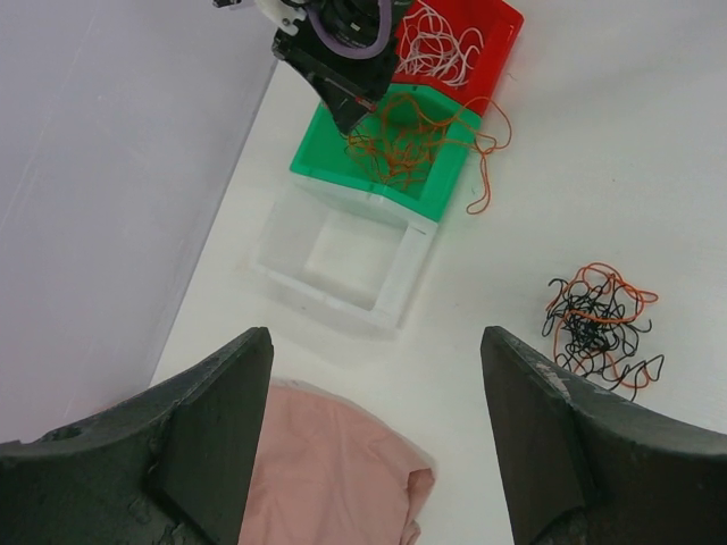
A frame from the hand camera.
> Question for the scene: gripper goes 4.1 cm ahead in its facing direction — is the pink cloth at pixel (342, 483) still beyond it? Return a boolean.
true
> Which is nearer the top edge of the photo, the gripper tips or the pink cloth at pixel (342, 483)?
the gripper tips
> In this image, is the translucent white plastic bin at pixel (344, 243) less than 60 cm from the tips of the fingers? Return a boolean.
true
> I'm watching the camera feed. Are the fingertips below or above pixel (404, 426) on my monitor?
above
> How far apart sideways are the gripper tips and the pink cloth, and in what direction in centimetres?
3.7 cm to the left
